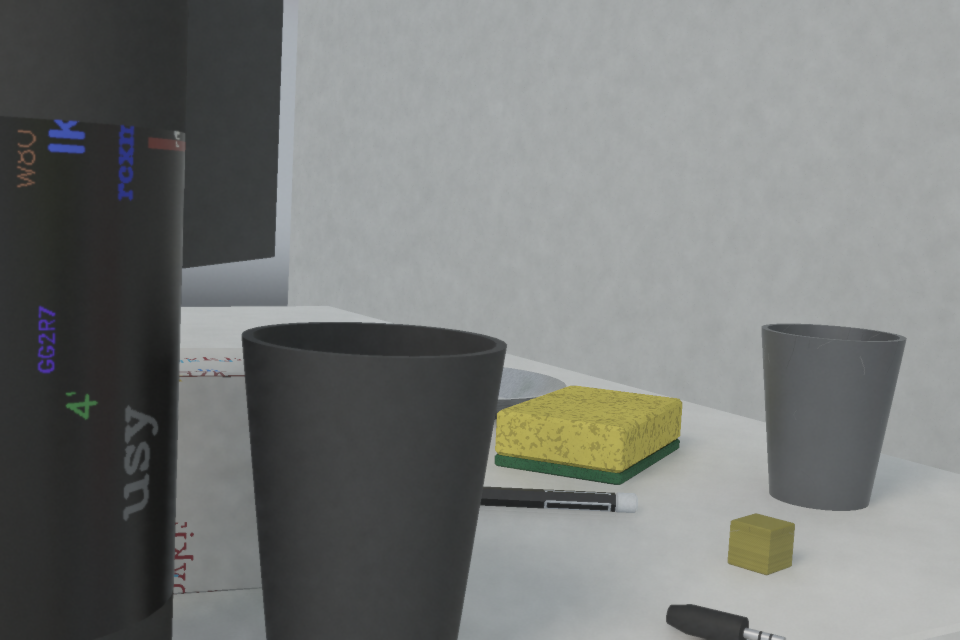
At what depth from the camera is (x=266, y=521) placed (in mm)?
330

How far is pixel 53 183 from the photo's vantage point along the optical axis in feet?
0.829

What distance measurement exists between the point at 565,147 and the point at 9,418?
3856 millimetres

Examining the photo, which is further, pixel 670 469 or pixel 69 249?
pixel 670 469

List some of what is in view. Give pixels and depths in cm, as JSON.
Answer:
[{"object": "cube", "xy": [761, 543], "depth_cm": 47.4}, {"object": "sponge", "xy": [588, 433], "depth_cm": 61.1}]

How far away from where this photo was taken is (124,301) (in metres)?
0.269

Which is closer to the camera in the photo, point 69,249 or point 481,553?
point 69,249

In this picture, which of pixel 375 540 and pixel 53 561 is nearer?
pixel 53 561

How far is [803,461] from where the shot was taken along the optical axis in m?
0.579

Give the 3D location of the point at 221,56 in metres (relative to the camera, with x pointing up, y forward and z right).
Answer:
(0.188, 0.861, -0.185)

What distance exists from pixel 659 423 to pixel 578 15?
3.490 metres

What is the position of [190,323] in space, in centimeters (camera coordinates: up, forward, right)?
(-0.3, 116.1, -27.9)

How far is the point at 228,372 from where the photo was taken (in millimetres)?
415

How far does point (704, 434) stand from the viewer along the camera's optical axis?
2.462ft

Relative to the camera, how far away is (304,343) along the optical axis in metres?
0.367

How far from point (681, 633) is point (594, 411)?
245mm

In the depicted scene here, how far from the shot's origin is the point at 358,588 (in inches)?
12.57

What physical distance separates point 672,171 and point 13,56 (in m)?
3.499
